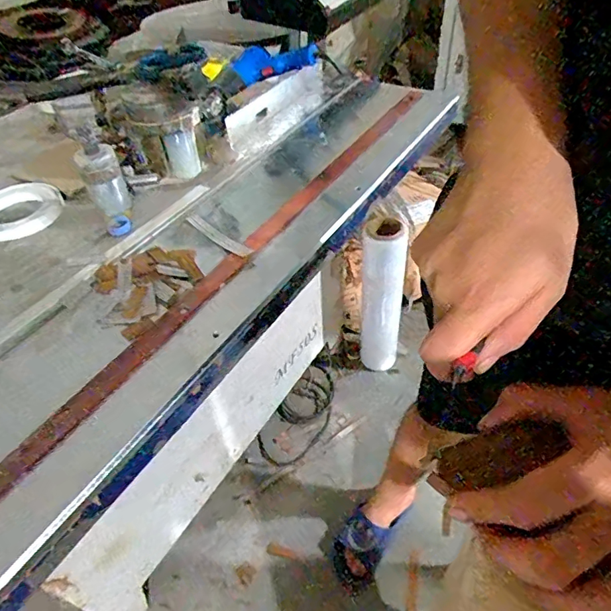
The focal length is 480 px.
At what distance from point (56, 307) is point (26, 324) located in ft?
0.13

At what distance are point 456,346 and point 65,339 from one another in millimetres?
457

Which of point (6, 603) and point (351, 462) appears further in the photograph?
point (351, 462)

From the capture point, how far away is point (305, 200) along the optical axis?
726mm

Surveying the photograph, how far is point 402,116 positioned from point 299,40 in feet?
1.29

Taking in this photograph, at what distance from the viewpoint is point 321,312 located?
4.606 feet

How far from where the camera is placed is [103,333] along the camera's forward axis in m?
0.55

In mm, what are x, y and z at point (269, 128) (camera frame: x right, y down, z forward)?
(-71, -346, 931)

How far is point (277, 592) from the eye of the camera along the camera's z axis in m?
1.06

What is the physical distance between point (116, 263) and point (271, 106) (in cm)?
48.8

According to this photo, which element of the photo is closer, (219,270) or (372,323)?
(219,270)

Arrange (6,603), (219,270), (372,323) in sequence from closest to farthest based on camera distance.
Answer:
(6,603), (219,270), (372,323)

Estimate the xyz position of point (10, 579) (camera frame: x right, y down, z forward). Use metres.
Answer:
(-0.241, 0.224, 0.382)

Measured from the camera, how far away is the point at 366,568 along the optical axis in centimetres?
109.0

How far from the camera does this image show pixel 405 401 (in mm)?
1375

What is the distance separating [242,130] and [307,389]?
2.724 ft

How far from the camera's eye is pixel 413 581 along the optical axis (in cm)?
107.1

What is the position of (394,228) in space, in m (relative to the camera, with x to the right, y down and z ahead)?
(0.224, -0.192, 1.202)

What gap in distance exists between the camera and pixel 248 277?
62.4 centimetres

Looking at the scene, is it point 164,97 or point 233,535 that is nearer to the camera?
point 164,97

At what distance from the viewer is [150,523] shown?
0.98 metres

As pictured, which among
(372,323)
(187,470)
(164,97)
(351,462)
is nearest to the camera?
(164,97)

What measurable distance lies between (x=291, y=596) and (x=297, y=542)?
113 mm
